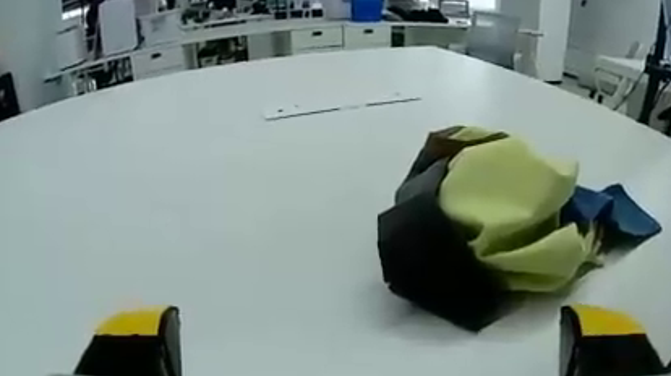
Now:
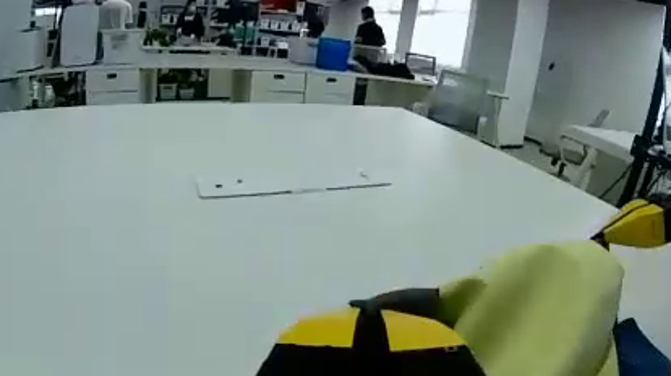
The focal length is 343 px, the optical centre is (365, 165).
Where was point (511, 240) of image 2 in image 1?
[521, 132]
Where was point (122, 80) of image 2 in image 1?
[166, 57]
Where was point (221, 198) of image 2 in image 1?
[282, 118]
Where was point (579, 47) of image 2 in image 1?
out of view
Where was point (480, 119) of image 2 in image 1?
[515, 55]
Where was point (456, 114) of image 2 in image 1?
[492, 52]
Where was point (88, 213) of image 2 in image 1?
[175, 141]
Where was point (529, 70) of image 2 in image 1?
[561, 7]
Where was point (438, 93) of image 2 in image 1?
[473, 33]
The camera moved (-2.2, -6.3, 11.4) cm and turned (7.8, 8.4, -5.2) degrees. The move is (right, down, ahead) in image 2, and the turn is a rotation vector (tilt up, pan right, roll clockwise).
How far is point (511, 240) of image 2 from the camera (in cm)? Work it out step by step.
Match in image 1: (521, 132)
Lens distortion: too large to triangulate
Depth by eye ≈ 42.2 cm
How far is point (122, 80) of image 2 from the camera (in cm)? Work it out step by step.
Match in image 1: (166, 57)
Lens distortion: too large to triangulate
Depth by eye ≈ 167.4 cm
